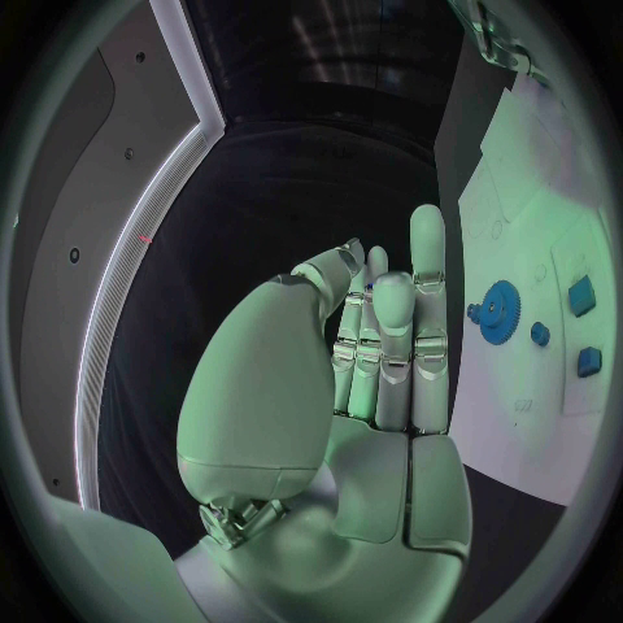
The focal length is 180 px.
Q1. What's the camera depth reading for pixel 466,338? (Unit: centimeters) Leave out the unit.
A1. 21.1

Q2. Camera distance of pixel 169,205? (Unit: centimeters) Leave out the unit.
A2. 89.0

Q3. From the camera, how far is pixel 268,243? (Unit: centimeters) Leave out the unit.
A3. 68.2

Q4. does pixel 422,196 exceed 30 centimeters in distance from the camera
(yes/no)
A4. yes

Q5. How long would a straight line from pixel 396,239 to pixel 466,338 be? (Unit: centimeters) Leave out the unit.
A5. 47.8

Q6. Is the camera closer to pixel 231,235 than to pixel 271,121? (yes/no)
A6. yes

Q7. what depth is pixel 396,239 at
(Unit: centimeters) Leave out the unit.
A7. 60.8

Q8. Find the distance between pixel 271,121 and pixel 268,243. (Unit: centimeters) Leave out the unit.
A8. 90.6

